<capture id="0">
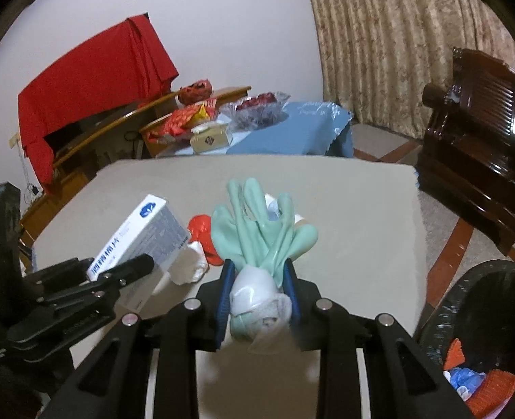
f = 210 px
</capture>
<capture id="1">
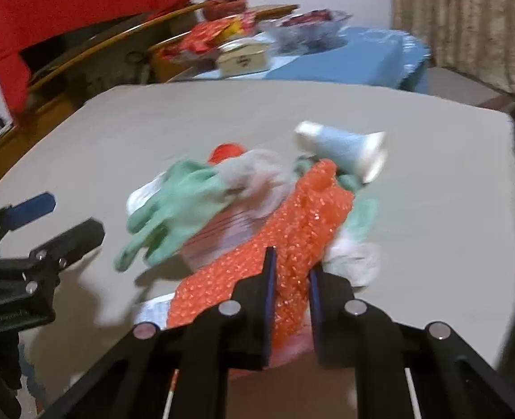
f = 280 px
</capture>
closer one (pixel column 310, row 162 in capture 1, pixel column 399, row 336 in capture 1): pixel column 399, row 336 in capture 1
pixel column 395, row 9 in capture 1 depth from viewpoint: 66.3 inches
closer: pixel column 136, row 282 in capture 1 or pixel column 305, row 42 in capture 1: pixel column 136, row 282 in capture 1
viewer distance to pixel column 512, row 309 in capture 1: 5.1 inches
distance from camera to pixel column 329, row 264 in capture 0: 9.4 inches
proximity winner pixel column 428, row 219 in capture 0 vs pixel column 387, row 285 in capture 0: pixel column 387, row 285 in capture 0
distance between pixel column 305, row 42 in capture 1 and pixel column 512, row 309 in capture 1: 27.6 inches
